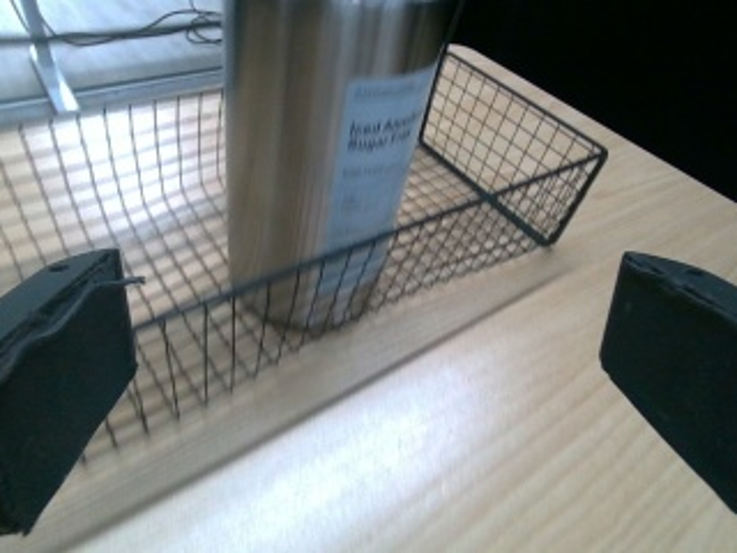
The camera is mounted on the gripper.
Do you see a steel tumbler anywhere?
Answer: Yes
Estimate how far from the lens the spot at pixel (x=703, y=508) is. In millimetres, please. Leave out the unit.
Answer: 235
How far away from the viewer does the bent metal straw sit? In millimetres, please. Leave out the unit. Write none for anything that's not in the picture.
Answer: none
